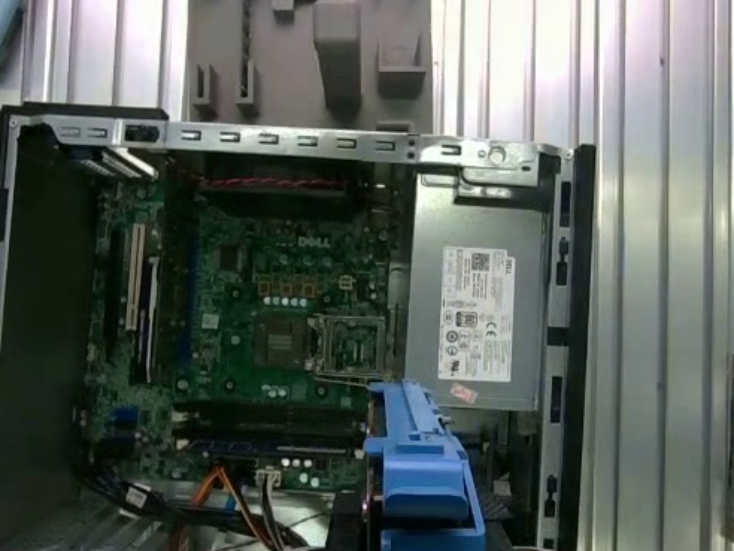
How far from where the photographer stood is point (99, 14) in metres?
0.525

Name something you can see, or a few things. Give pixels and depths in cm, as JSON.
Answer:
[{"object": "open case", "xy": [273, 332], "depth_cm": 48.3}]

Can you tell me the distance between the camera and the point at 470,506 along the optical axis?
12.5cm

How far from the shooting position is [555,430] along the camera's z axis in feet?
1.086

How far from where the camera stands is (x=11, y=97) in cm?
52.0

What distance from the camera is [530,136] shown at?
51.9 cm

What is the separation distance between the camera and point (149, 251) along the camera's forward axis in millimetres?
483

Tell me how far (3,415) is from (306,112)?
32.0 cm

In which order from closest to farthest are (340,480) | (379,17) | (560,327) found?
(560,327) < (340,480) < (379,17)

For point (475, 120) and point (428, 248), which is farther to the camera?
point (475, 120)

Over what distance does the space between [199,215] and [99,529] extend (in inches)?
9.68

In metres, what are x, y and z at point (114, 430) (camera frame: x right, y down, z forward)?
(-0.204, 0.126, 0.476)

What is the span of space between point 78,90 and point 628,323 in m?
0.520

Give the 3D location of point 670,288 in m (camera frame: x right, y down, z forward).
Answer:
(0.265, 0.012, 0.510)

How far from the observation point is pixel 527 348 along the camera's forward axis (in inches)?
13.52

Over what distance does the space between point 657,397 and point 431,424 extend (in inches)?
16.12

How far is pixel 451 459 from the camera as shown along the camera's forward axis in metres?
0.133

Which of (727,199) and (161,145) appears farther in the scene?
(727,199)
